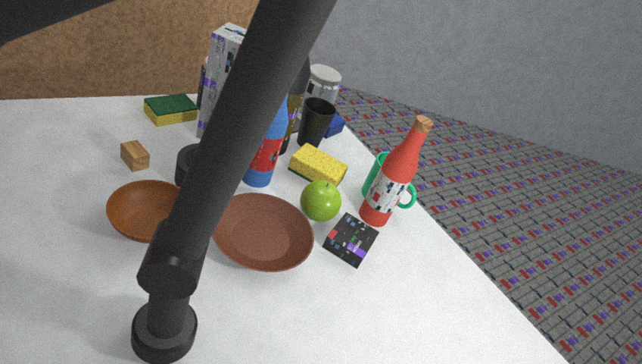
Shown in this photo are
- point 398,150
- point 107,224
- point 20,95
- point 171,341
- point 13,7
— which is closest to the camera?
point 13,7

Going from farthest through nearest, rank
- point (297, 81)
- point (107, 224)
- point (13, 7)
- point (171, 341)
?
point (297, 81) → point (107, 224) → point (171, 341) → point (13, 7)

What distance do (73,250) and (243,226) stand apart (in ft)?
0.81

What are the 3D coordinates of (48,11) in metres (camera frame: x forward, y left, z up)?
(0.287, 0.186, 0.116)

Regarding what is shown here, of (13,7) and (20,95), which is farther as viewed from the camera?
(20,95)

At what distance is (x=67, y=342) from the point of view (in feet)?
1.62

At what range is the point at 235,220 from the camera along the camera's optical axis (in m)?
0.71

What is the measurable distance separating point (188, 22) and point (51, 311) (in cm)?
88.4

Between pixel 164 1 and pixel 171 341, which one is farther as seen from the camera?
pixel 164 1

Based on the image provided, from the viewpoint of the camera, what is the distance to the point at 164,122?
845mm

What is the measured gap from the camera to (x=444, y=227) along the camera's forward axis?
8.047ft

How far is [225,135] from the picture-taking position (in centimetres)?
31.7

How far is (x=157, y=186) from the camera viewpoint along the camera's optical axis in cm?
68.1

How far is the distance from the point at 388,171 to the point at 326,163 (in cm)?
16.1

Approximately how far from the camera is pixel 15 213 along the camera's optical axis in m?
0.60

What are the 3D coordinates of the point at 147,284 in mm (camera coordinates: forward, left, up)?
(415, 171, -101)

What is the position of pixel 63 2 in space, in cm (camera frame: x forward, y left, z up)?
(28.1, 17.1, 11.9)

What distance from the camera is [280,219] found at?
744 millimetres

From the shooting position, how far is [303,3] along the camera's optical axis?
0.26 m

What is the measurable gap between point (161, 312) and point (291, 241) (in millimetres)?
286

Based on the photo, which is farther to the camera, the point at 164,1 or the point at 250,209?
the point at 164,1

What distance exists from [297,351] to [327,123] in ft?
1.59

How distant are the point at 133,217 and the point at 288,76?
1.534 ft
